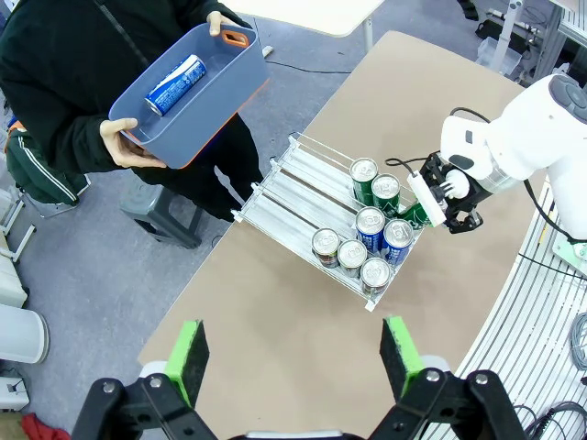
[INFO] true distance the blue can at (176, 82) to the spot at pixel (552, 145) (cm): 63
[INFO] measured depth of the spot at pixel (123, 15) (cm): 50
[INFO] distance camera to the blue can at (176, 82) (cm): 58
[INFO] the spot at pixel (194, 223) depth estimate (cm): 175
[INFO] the spot at pixel (64, 105) depth estimate (cm): 54
[INFO] the spot at pixel (310, 320) compared to the spot at pixel (552, 145), nearer: spot at pixel (552, 145)
[INFO] viewer distance to the spot at pixel (138, 195) (cm): 147
[INFO] depth of the spot at pixel (198, 54) (cm): 62
